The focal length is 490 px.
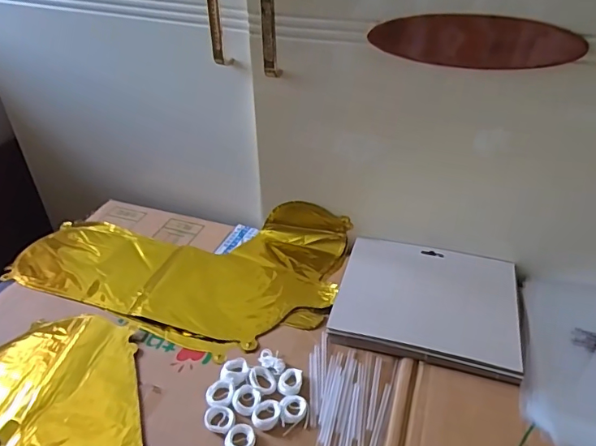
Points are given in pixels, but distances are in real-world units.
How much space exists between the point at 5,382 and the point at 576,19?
1.163 metres

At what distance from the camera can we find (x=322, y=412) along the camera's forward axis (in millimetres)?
449

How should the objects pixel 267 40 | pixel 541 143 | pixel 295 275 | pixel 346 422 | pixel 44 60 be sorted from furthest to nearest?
pixel 44 60, pixel 541 143, pixel 295 275, pixel 267 40, pixel 346 422

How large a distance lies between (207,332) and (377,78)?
17.14 inches

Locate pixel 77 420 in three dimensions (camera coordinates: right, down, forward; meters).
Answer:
(-0.199, 0.178, 0.440)

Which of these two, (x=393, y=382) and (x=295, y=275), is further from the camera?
(x=295, y=275)

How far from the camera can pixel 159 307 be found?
1.824 ft

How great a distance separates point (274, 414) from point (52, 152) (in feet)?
2.249

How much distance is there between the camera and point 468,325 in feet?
1.702

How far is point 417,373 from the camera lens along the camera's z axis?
489 mm

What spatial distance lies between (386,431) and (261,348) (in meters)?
0.151

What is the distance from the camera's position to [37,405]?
450 millimetres

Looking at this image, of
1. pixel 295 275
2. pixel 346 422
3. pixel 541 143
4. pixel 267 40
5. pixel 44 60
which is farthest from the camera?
pixel 44 60

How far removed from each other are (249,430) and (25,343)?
0.262m

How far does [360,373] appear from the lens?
1.596 feet

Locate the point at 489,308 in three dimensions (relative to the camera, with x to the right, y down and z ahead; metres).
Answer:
(0.208, 0.093, 0.531)

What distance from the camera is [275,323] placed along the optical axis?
0.542 m

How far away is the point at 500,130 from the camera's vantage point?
27.17 inches

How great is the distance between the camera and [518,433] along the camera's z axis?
43.7 centimetres

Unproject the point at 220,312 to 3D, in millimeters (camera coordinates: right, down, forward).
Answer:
(-88, 102, 554)

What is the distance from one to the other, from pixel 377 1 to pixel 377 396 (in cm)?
95.8

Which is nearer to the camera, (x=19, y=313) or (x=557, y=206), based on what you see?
(x=19, y=313)

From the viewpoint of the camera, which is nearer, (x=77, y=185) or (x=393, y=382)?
(x=393, y=382)
